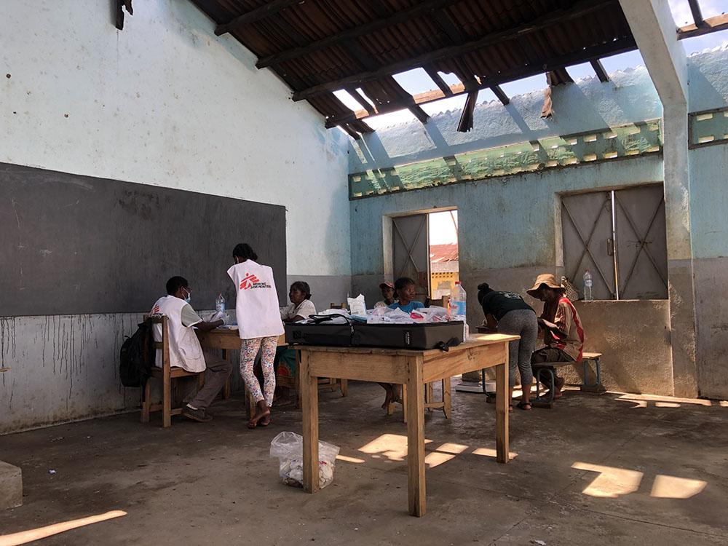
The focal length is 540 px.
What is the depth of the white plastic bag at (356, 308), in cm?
344.8
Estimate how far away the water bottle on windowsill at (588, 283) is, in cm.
663.3
